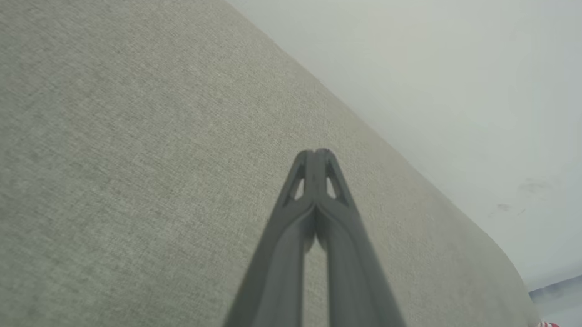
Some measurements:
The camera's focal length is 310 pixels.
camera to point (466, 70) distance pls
57.6 centimetres from the camera.
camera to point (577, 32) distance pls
48.3 centimetres from the camera.
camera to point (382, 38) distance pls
56.6 centimetres from the camera.
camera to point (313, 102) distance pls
36.1 centimetres from the camera.
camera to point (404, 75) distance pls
60.7 centimetres from the camera.
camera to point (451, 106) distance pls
63.5 centimetres from the camera.
